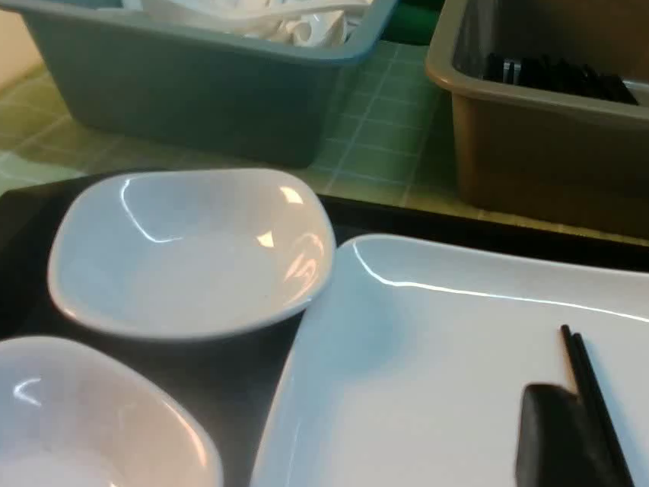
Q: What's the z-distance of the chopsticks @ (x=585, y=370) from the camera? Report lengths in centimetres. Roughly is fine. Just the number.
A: 31
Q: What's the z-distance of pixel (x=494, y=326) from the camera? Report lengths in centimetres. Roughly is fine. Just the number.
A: 33
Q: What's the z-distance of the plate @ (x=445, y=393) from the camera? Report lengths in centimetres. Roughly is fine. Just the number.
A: 30
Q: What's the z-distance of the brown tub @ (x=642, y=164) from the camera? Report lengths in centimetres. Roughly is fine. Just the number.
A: 37
